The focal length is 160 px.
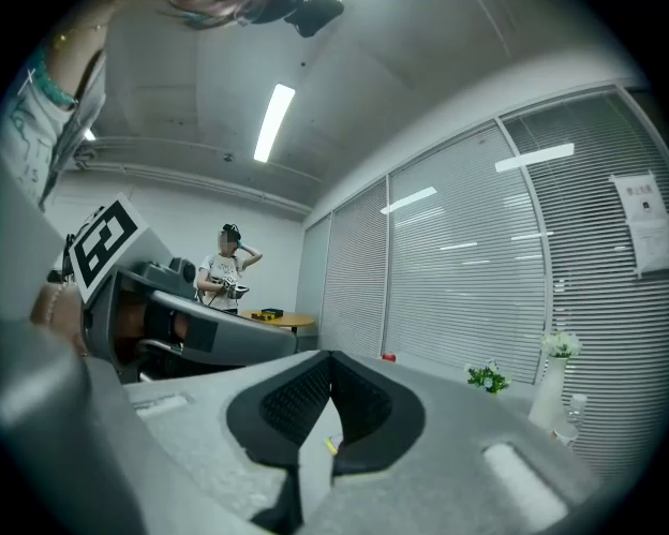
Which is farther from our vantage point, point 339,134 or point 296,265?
point 296,265

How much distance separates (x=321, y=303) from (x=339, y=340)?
0.643 m

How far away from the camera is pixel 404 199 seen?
4.501 ft

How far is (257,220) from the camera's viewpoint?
10.192 ft

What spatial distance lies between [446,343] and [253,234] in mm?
3398

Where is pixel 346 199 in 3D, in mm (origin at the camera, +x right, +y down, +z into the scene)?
(173, -942, 2160)

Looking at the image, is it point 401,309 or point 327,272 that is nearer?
point 401,309

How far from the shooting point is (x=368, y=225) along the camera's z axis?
1748mm

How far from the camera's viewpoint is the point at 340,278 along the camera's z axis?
2.012 m

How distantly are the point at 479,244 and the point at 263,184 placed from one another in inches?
146.49

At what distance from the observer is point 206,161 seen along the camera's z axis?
242.3cm

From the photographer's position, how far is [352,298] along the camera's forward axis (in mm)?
1756

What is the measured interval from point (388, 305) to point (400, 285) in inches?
7.85

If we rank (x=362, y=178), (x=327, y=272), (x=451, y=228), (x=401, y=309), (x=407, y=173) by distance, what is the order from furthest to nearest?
(x=327, y=272) → (x=362, y=178) → (x=407, y=173) → (x=401, y=309) → (x=451, y=228)

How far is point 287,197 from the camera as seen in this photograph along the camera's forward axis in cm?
331.3

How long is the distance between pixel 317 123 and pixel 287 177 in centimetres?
133.4

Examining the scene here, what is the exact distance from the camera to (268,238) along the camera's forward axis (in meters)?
3.144

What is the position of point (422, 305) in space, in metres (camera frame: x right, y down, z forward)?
(0.642, 0.271, 1.078)

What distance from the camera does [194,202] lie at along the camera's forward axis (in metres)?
2.519

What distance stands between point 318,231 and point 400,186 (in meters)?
1.685

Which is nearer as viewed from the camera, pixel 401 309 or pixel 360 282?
pixel 401 309

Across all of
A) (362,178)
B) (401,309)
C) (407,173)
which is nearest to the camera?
(401,309)

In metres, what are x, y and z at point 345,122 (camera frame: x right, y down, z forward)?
(0.188, -2.328, 2.101)
